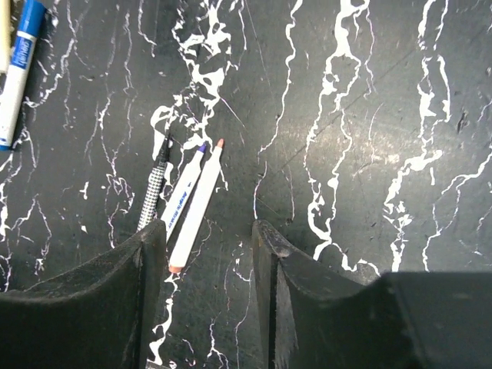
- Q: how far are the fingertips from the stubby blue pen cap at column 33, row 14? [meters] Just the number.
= 0.290
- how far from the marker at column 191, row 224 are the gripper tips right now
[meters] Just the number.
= 0.116
